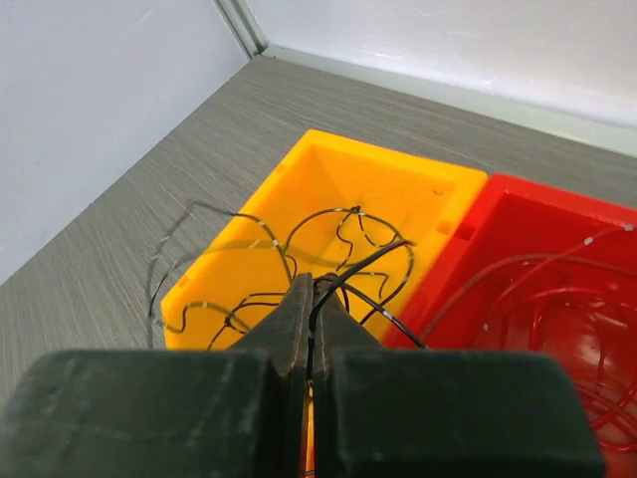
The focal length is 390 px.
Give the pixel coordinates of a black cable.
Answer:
(368, 261)

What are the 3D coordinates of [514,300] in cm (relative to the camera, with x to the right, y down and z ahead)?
(9.7, 3.1, 19.4)

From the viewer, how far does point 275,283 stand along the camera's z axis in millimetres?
251

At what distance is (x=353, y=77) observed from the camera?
0.407 metres

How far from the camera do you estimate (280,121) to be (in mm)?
410

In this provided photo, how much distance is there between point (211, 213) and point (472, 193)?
261 millimetres

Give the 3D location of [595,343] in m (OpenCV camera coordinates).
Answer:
(0.129, 0.049, 0.181)

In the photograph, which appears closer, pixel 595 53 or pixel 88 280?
pixel 595 53

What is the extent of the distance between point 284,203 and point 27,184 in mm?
429

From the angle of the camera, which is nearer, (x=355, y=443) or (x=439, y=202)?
(x=355, y=443)

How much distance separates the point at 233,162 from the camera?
1.319ft

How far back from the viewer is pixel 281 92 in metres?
0.444

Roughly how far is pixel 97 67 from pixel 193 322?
420 mm

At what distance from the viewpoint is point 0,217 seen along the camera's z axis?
0.484m

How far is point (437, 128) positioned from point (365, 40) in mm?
154

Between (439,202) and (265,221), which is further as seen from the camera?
(265,221)

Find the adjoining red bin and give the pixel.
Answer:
(557, 213)

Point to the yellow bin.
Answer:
(438, 199)

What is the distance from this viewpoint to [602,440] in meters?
0.164

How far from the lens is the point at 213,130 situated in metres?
0.456
